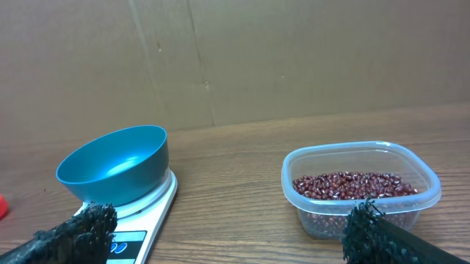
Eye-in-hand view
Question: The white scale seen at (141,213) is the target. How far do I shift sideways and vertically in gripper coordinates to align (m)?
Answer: Left: 0.136 metres and down: 0.184 metres.

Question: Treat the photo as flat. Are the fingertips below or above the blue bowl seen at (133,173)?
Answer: Below.

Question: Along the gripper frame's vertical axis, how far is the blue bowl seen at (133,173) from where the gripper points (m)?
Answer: Down: 0.114 metres.

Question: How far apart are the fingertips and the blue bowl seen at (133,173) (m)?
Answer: Around 0.263 metres.

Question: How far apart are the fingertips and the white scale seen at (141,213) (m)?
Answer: Around 0.299 metres.

